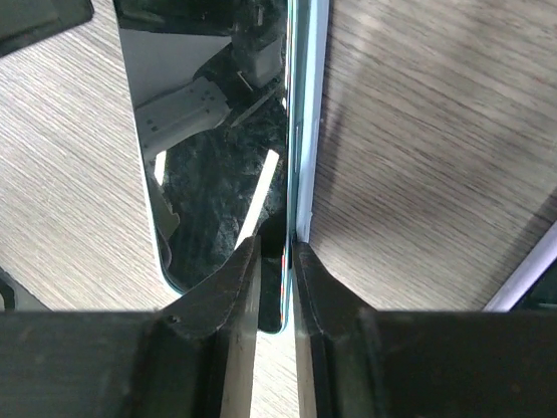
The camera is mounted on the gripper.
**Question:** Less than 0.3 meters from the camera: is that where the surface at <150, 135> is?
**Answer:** Yep

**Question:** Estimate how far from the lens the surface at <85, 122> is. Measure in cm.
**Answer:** 19.1

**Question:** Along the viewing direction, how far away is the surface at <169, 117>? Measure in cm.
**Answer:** 14.6

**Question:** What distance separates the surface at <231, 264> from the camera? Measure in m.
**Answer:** 0.113

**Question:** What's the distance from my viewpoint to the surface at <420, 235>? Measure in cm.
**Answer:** 13.3

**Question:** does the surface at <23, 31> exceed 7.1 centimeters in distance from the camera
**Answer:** Yep

